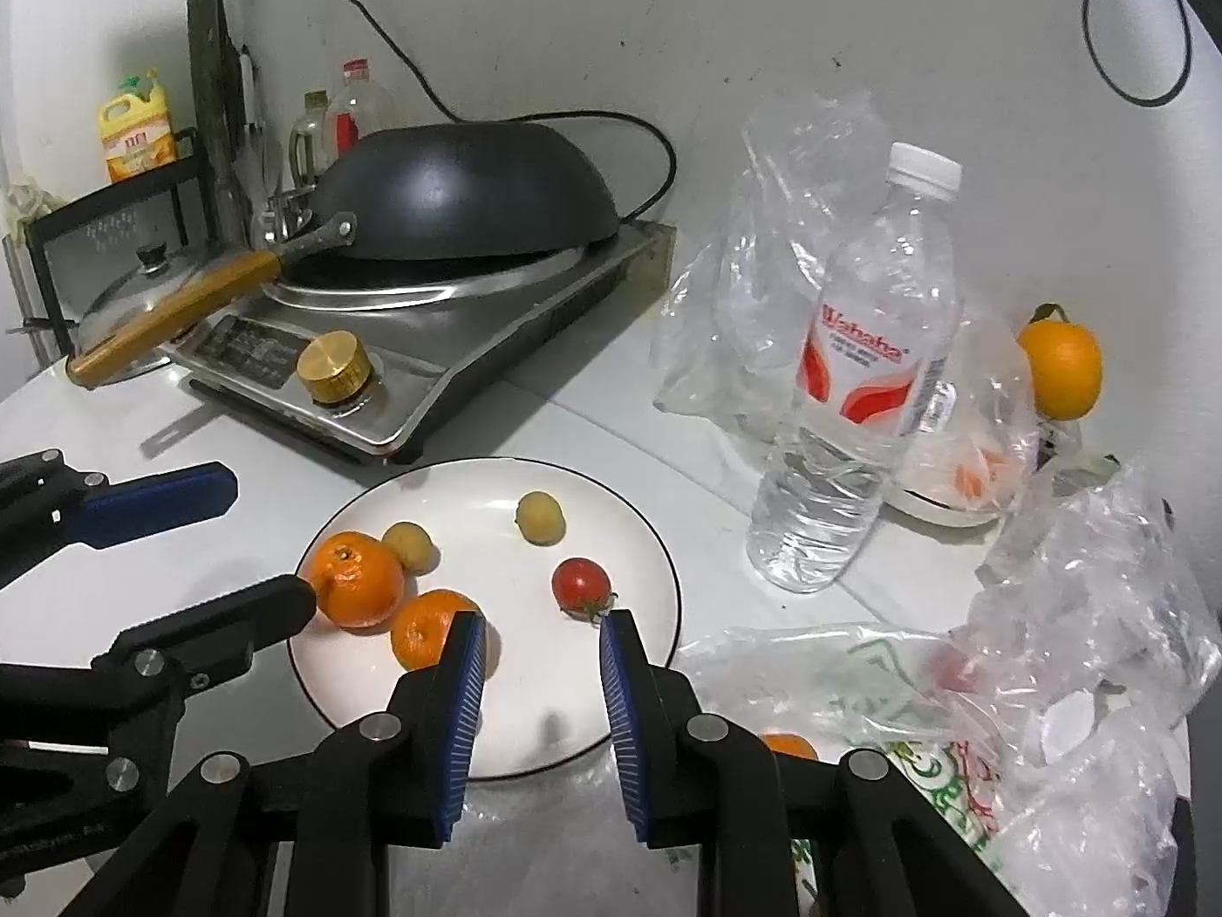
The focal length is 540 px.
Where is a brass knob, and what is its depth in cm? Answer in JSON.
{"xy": [332, 368], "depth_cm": 26.1}
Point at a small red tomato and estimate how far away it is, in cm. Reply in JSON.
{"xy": [580, 585], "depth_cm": 23.8}
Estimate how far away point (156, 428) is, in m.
0.38
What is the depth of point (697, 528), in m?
0.31
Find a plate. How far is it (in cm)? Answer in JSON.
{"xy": [541, 703], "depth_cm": 21.5}
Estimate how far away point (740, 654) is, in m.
0.19
